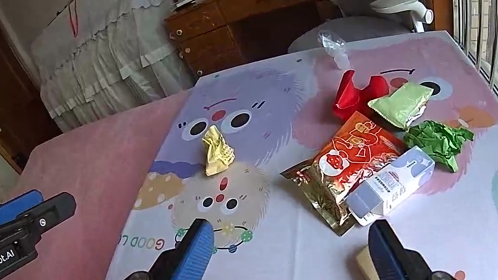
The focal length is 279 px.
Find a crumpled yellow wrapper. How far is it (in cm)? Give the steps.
Pixel: (216, 152)
Endpoints: (206, 151), (234, 148)
Size in pixels = sqrt((234 - 206)^2 + (151 - 148)^2) = 28 px
Physical size ≈ 4.7 cm
Distance = focal length * physical size / size in pixels = 279 * 4.7 / 28 = 46.8 cm
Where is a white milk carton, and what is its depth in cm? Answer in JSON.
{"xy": [394, 186], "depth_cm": 30.6}
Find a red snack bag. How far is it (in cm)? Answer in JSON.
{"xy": [354, 152], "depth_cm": 37.4}
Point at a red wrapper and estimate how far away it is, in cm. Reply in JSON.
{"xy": [356, 91], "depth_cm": 47.8}
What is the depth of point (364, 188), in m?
0.317
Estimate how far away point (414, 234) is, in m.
0.296
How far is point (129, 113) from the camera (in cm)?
114.8
